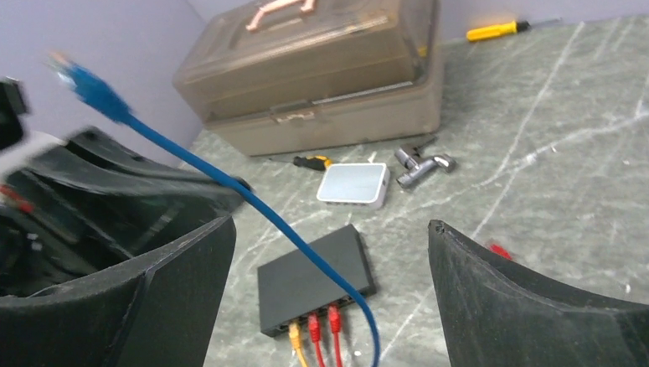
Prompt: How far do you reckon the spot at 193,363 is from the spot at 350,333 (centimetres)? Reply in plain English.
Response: They're about 36.6 centimetres apart.

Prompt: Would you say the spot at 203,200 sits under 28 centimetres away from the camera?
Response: Yes

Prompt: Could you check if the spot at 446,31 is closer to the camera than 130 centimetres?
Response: Yes

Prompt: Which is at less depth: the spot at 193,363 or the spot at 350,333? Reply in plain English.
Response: The spot at 193,363 is closest.

